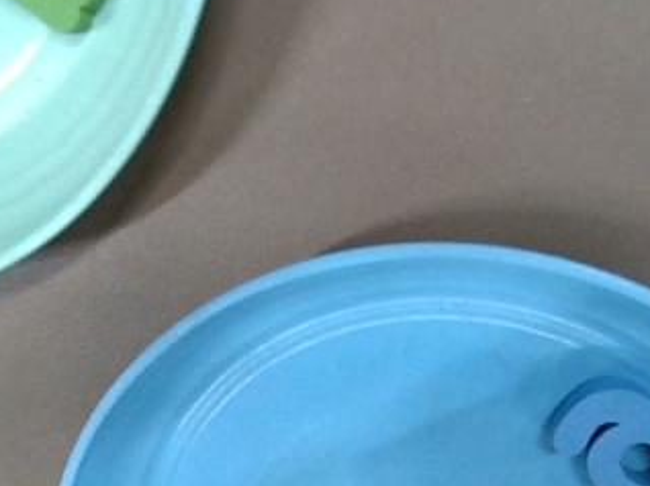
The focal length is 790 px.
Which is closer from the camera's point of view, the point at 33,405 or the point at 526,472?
the point at 526,472

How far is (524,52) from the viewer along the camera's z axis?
0.174 m

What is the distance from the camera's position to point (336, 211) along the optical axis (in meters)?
0.189

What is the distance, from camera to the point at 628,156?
173 mm

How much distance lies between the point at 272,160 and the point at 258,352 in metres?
0.046

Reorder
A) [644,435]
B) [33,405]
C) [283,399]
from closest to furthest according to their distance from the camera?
1. [644,435]
2. [283,399]
3. [33,405]

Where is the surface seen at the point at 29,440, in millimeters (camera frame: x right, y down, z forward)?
(-83, 55, 219)

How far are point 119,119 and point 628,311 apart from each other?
0.114 meters

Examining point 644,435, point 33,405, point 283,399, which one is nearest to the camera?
point 644,435

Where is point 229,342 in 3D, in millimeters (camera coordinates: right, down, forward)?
(-22, 23, 184)

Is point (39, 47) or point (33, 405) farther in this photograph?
point (33, 405)

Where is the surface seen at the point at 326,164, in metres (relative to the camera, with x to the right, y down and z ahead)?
(0.000, -0.018, 0.187)

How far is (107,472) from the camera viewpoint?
19.2 cm

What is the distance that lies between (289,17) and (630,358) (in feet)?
0.351

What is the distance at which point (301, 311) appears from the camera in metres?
0.181

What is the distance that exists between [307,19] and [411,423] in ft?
0.317

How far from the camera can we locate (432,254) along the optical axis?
0.159 metres

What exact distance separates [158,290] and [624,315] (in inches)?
4.41

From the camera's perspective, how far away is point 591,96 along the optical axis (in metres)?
0.173

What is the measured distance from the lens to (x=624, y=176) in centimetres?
17.4

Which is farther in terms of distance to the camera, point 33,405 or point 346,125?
point 33,405

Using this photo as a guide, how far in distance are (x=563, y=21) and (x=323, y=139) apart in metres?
0.058

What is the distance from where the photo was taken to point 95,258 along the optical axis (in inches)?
8.02
